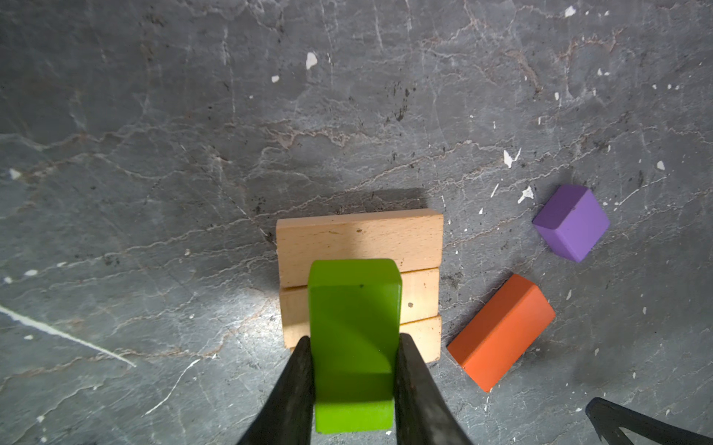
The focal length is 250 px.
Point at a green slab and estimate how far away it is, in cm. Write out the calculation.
Position in the image: (355, 288)
Endpoints: (311, 347), (398, 344)
Size in pixels = √((398 - 311)² + (347 - 344)²) = 87 px
Actual size ≈ 2.8 cm
Depth = focal length · actual size / size in pixels = 250 · 2.8 / 87 = 8.0 cm
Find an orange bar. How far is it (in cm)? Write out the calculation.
Position in the image: (516, 316)
Endpoints: (465, 372), (539, 289)
Size in pixels = √((539 - 465)² + (372 - 289)²) = 111 px
Actual size ≈ 6.0 cm
Depth = focal length · actual size / size in pixels = 250 · 6.0 / 111 = 13.5 cm
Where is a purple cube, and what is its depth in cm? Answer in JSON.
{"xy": [570, 221], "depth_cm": 13.6}
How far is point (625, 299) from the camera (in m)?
0.184
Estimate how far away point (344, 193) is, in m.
0.117
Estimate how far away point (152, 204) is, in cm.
9.9
